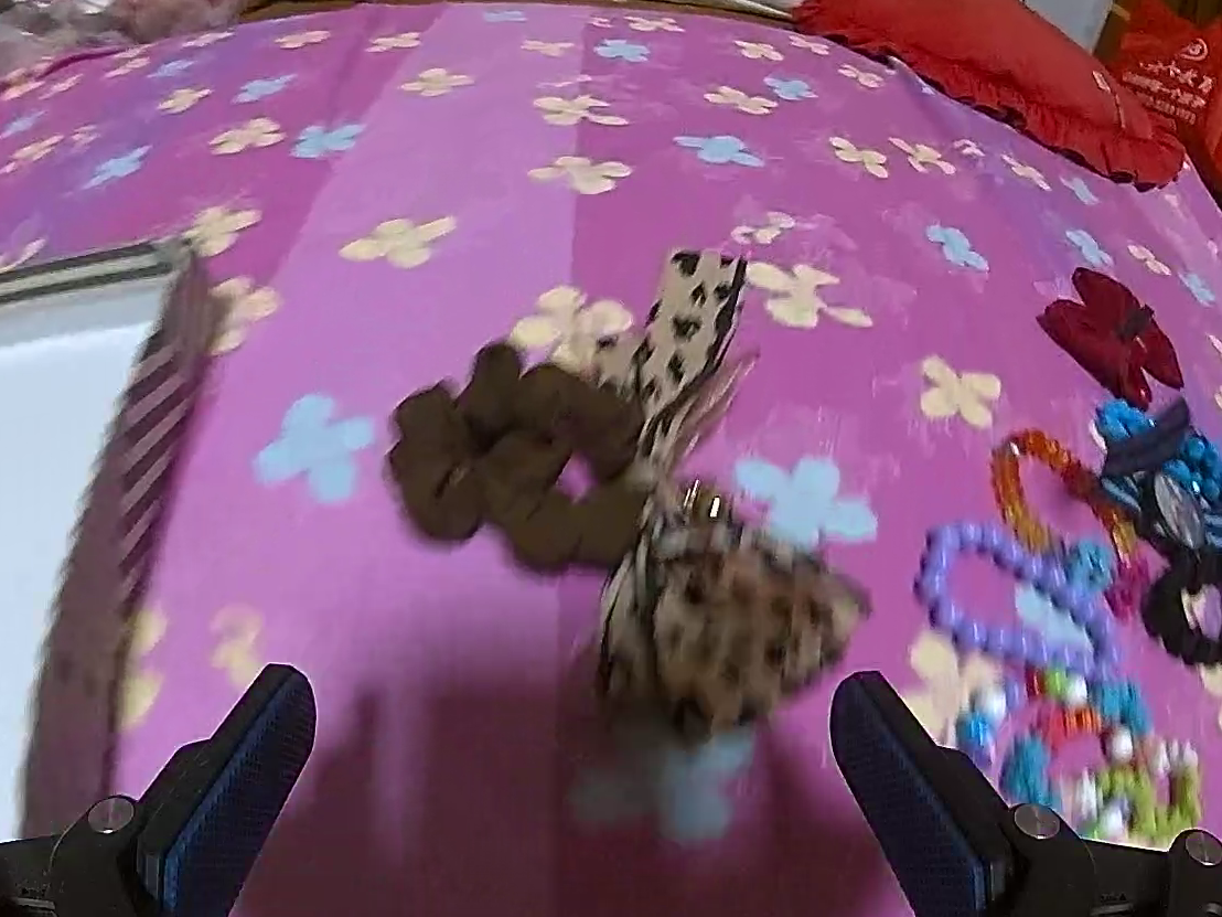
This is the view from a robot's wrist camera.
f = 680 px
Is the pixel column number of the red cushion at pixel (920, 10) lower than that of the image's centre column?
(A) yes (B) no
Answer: B
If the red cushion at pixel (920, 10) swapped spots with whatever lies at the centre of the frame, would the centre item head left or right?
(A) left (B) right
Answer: B
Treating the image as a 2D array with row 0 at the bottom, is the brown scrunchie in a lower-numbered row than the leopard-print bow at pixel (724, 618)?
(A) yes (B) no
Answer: B
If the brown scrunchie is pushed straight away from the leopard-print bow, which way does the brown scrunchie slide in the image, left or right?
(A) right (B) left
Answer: B
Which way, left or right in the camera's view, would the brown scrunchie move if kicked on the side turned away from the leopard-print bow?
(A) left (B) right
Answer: B
